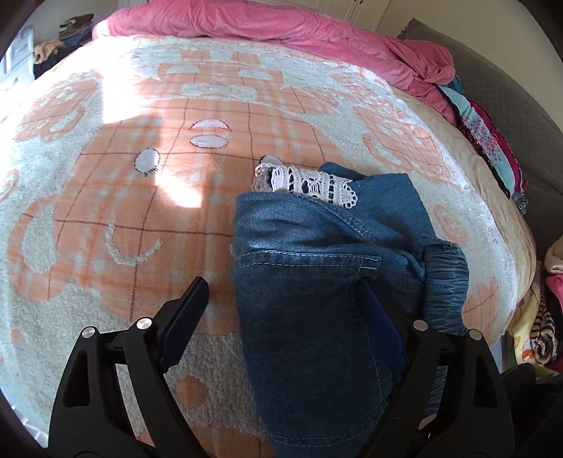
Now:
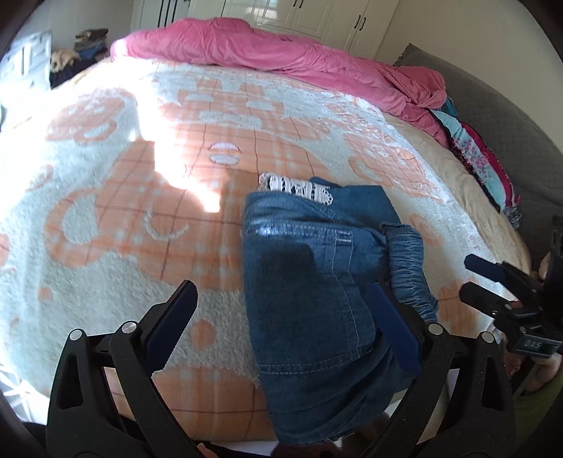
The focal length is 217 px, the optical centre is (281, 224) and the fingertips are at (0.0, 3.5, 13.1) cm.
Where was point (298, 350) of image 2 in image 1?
[324, 423]
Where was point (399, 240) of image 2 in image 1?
[442, 267]
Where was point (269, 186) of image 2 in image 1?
[270, 182]
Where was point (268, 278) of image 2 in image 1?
[272, 321]
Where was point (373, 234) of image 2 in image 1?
[409, 261]
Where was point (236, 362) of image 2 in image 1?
[236, 420]
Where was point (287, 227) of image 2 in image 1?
[302, 256]
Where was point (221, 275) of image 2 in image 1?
[208, 314]
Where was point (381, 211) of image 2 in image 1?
[410, 208]
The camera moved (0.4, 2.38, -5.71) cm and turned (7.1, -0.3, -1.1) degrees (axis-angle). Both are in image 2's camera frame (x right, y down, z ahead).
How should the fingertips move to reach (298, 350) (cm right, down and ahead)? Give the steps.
Same point in image 1: (324, 423)
Lens distortion: too large to triangulate
Depth ≈ 11.3 cm
Right of the camera ≈ 1.0 cm
Down from the camera ≈ 7.5 cm
From the fingertips = (right, down, depth) - fingertips = (1.0, 7.5, 11.3) - (0.0, 3.5, 13.1) = (1.0, 4.0, -1.8) cm
Would the fingertips close on that exact spot? no
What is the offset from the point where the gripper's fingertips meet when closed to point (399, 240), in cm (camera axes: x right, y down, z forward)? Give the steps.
Same point in image 1: (442, 267)
Lens distortion: too large to triangulate
Depth ≈ 15.5 cm
Right of the camera ≈ 9.4 cm
Down from the camera ≈ 1.2 cm
From the fingertips = (right, down, depth) - fingertips = (9.4, 1.2, 15.5) - (0.0, 3.5, 13.1) = (9.4, -2.3, 2.4) cm
Would the fingertips close on that exact spot? no
